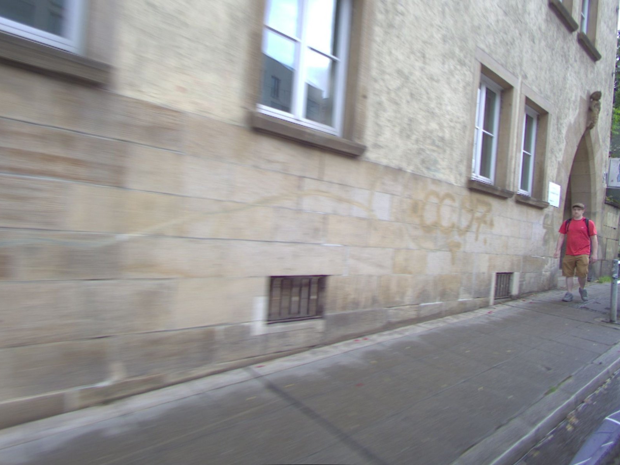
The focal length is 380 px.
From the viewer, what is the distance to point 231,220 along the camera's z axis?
10.6 ft

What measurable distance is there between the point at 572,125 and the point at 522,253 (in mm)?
3477

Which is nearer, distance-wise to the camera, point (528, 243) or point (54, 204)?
point (54, 204)

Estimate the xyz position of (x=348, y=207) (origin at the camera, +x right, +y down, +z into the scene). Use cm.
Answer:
(41, -26, 411)

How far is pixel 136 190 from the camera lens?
2.72 metres

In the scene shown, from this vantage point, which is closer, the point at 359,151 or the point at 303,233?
the point at 303,233

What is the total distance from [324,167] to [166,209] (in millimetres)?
1639

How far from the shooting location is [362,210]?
14.0 ft

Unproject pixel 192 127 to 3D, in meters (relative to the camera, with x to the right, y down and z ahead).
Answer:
(-0.91, -0.78, 2.96)

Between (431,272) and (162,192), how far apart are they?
3702mm

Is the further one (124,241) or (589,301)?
(589,301)

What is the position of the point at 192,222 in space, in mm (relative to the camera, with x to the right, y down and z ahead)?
(-918, -75, 3007)

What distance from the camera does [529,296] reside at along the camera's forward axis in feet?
24.1

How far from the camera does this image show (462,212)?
564 cm

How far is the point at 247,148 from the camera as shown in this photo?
10.8 ft

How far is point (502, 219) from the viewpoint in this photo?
6.50 m

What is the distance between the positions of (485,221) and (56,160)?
5.74m

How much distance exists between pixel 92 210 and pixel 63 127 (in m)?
0.53

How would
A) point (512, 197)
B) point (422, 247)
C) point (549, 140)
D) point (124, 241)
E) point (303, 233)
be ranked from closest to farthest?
1. point (124, 241)
2. point (303, 233)
3. point (422, 247)
4. point (512, 197)
5. point (549, 140)

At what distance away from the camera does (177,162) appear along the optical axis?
2.91m

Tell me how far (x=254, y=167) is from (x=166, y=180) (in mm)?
775

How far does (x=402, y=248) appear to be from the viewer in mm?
4769

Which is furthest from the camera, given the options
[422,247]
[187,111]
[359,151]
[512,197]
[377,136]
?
[512,197]
